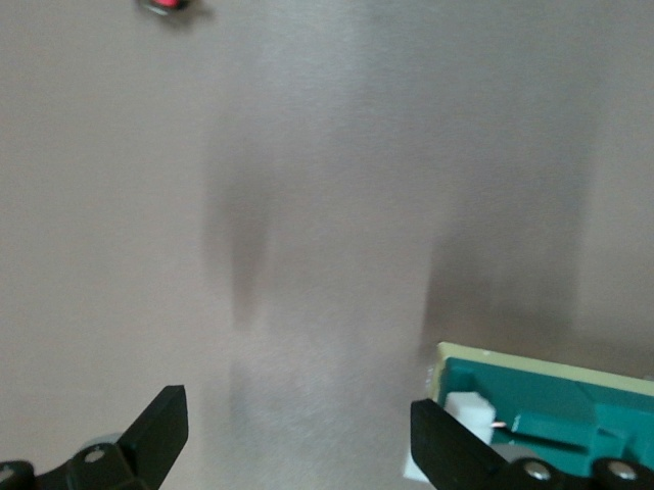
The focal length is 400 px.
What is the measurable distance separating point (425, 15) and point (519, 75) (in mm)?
45

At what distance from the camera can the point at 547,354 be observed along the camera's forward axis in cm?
17.5

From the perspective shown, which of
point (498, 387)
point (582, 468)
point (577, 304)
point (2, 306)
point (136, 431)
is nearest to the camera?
point (582, 468)

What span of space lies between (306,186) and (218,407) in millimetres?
119

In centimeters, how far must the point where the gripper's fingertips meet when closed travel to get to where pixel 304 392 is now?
3.0

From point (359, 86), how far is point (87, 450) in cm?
15.7

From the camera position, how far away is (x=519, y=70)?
0.158 meters

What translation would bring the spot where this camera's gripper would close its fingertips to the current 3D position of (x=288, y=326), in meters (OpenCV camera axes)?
(-0.008, -0.022, 0.023)

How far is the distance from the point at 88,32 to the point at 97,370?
0.163 meters

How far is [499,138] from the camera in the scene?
163mm

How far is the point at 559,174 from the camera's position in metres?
0.163

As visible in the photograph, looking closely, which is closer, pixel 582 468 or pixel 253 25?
pixel 582 468

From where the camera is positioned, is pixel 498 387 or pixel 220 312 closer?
pixel 498 387

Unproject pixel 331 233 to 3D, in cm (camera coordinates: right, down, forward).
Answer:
(0.1, -0.6, 17.7)

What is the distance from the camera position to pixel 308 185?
0.574ft

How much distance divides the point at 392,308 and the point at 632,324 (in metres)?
0.103

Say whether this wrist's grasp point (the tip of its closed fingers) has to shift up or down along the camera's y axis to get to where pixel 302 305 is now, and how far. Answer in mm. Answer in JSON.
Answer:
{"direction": "up", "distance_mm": 32}

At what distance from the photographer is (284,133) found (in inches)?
6.79

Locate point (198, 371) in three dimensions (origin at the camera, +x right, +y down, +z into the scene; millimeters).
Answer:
(-65, 62, 196)

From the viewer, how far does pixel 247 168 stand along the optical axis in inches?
6.96

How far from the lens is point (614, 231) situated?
0.164m

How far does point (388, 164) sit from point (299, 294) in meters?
0.071

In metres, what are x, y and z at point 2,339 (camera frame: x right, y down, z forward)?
(-0.172, 0.049, 0.207)

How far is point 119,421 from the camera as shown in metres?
0.206

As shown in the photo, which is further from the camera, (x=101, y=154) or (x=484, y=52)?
(x=101, y=154)

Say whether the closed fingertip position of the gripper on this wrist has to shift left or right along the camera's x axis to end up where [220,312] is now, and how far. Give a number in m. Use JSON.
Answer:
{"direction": "left", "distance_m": 0.042}

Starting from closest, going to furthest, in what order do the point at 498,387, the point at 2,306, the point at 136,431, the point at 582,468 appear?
the point at 582,468 → the point at 136,431 → the point at 498,387 → the point at 2,306
